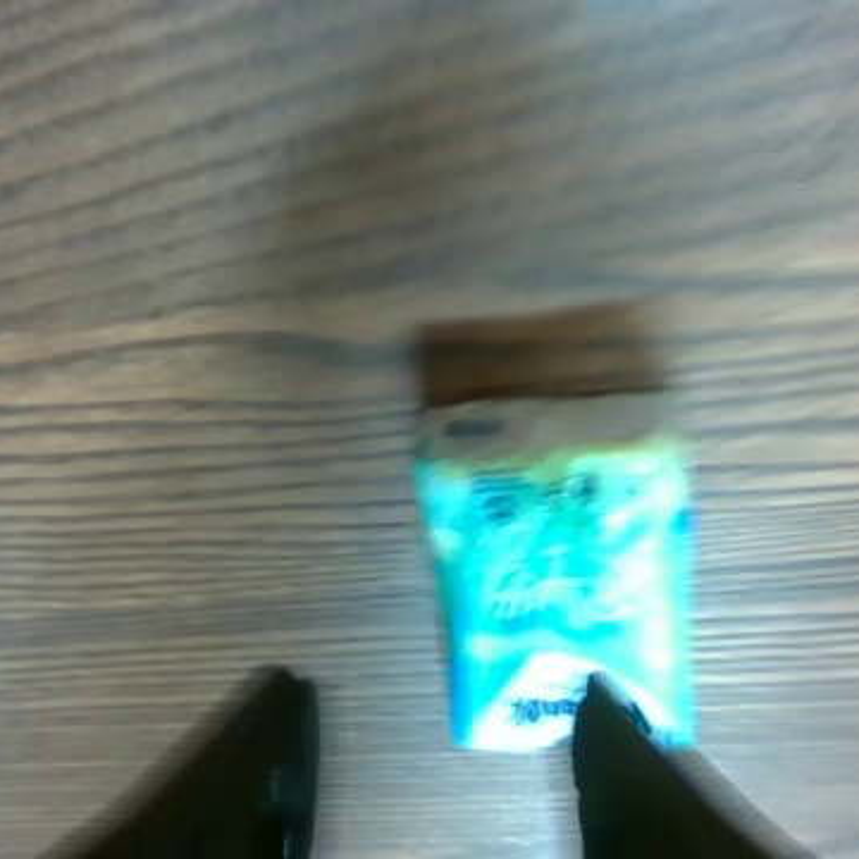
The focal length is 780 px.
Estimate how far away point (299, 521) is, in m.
0.18
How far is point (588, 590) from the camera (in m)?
0.15
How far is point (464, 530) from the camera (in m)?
0.14
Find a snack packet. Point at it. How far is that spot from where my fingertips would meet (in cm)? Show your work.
Where the fingertips would meet: at (429, 705), depth ≈ 9.5 cm
Snack packet: at (554, 476), depth ≈ 13.9 cm
Forward = object depth − fingertip depth = 13.9 − 9.5 = 4.4 cm
Right of the fingertips ≈ 2.2 cm
Down from the fingertips ≈ -2.6 cm
Total distance = √(forward² + right² + down²) = √(4.4² + 2.2² + (-2.6)²) = 5.6 cm
